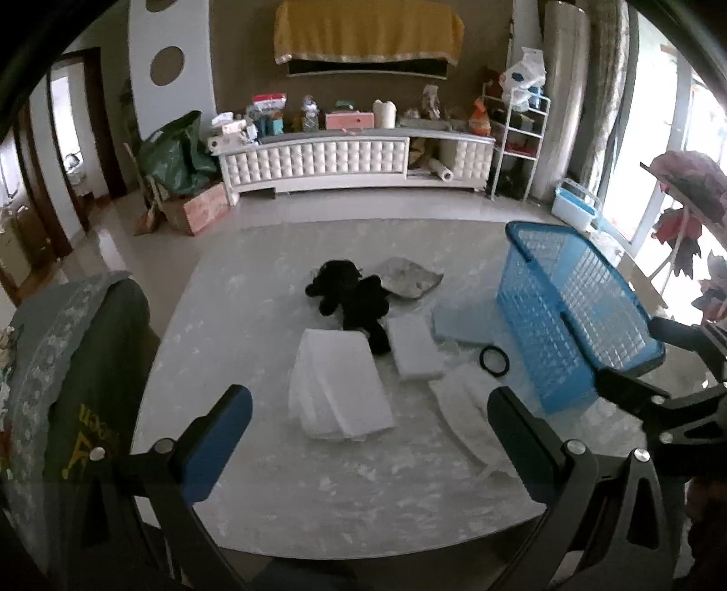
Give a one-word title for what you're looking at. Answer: Laundry
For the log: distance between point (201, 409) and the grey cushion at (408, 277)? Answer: About 0.369 metres.
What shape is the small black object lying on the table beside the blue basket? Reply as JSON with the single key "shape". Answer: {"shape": "ring"}
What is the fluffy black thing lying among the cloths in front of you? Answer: A plush toy
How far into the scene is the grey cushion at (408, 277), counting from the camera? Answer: About 0.454 metres.
